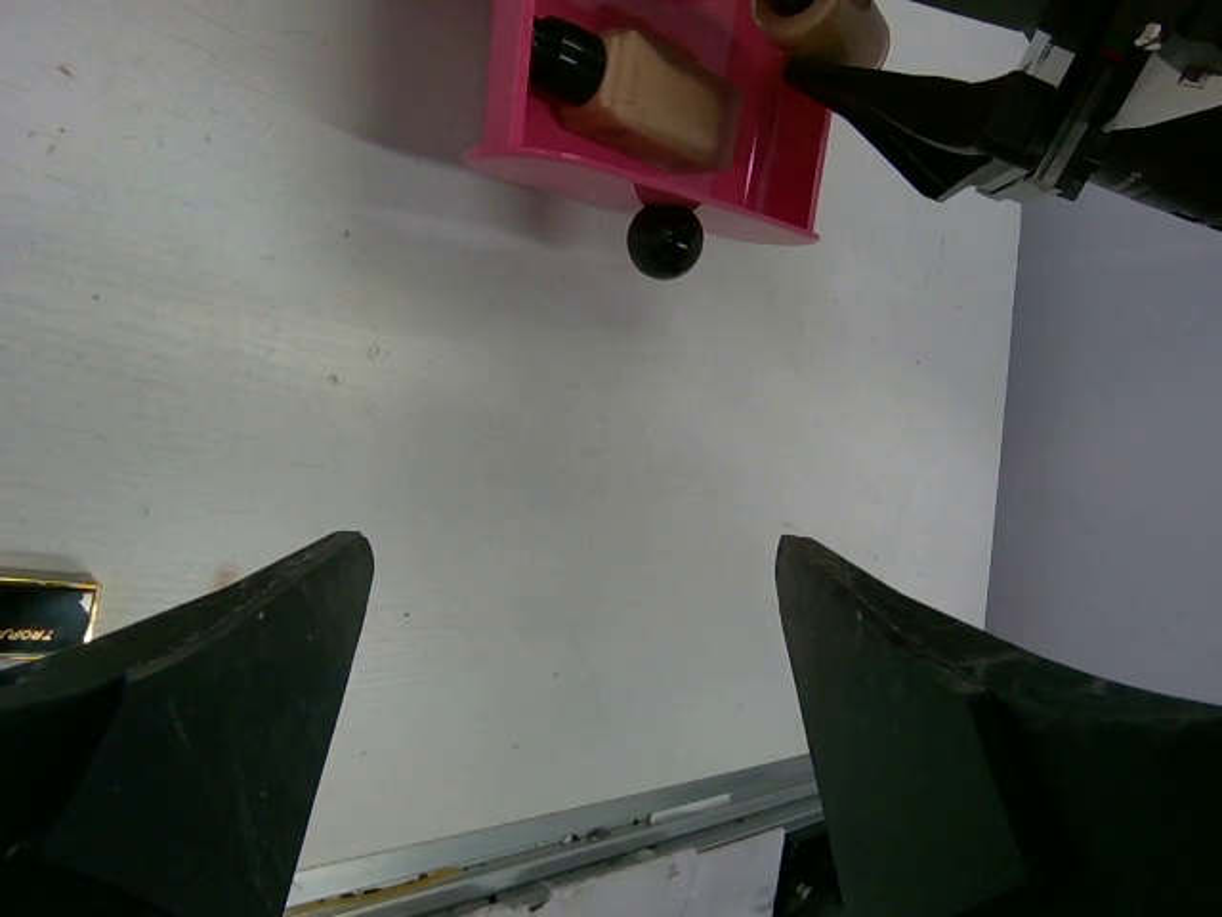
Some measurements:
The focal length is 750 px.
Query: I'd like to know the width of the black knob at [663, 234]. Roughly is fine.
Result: Close to 28 mm.
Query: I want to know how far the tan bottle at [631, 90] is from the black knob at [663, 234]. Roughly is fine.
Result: roughly 53 mm
